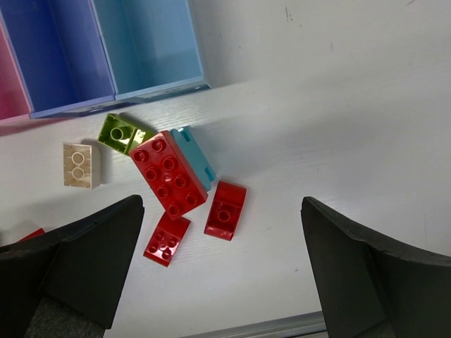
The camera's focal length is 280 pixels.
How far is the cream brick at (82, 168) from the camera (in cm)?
30.0
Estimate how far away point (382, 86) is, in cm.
28.5
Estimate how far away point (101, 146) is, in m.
0.304
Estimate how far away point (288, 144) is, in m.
0.298
